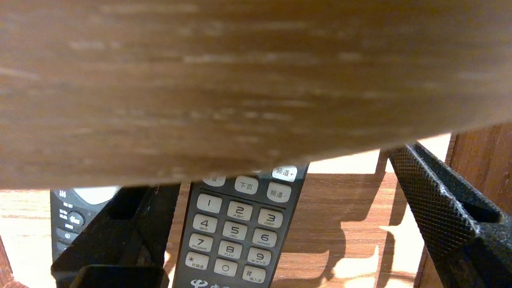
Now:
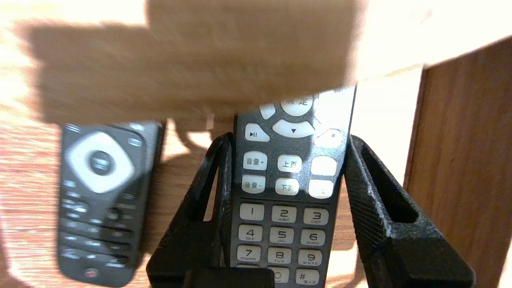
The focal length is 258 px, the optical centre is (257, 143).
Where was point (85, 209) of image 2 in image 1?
[78, 221]
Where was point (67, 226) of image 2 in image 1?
[63, 236]
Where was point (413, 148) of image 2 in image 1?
[454, 158]
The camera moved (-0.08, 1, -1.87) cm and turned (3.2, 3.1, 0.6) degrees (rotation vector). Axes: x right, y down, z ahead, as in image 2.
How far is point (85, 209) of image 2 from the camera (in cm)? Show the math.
Same point in image 1: (78, 221)
Lens distortion: small
With the camera's turn undone = (78, 221) rotated by (-3.2, -3.1, -0.6) degrees = (54, 243)
Disparity in y = 243 − 209 = 34 px
Pixels from centre = 243 − 143 = 100 px
Depth = (focal length × move down − pixels from centre × move ahead) / disparity = (258 × 1 − 100 × (-1.87)) / 34 = (258 − (-187)) / 34 = 445 / 34 = 13.1 cm
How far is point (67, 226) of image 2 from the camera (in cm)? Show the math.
Same point in image 1: (63, 236)
Lens distortion: small
With the camera's turn undone = (63, 236) rotated by (-3.2, -3.1, -0.6) degrees = (36, 259)
Disparity in y = 259 − 226 = 33 px
Pixels from centre = 259 − 143 = 116 px
Depth = (focal length × move down − pixels from centre × move ahead) / disparity = (258 × 1 − 116 × (-1.87)) / 33 = (258 − (-216.92)) / 33 = 474.92 / 33 = 14.4 cm
